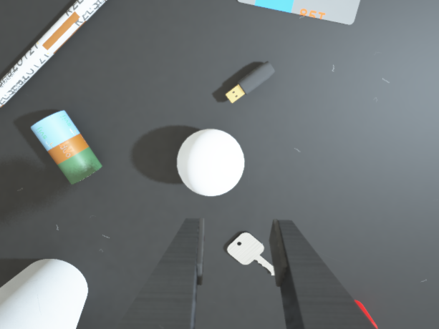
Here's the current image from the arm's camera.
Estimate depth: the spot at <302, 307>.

3.5 inches

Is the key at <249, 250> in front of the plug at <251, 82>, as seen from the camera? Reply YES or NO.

NO

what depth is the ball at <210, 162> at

7.4 inches

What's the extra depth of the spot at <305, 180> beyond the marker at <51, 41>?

2.0 inches

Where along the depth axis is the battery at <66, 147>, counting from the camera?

8.1 inches

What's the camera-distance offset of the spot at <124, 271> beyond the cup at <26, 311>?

2.7 inches

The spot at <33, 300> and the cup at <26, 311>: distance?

0.5 inches

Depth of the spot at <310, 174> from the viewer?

9.6 inches

